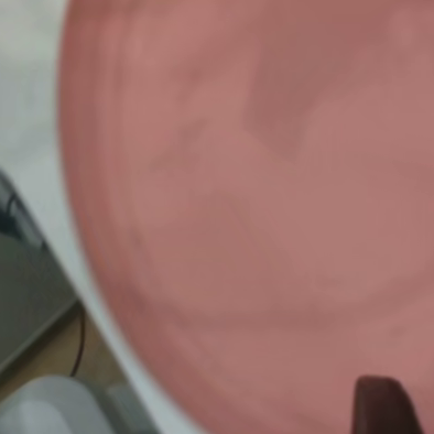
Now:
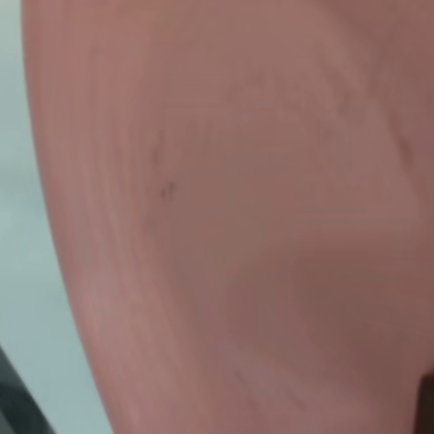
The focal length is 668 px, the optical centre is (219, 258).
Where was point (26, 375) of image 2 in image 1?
out of view
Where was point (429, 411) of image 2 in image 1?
on the gripper
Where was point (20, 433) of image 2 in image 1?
out of view
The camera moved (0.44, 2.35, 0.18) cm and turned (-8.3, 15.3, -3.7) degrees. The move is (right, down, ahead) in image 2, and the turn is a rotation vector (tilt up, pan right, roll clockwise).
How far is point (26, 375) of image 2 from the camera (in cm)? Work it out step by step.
In image 1: out of view, so can't triangulate
Estimated depth ≈ 31.5 cm
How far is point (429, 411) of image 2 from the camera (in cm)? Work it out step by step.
In image 1: it moves with the camera, so can't triangulate
Estimated depth ≈ 11.6 cm
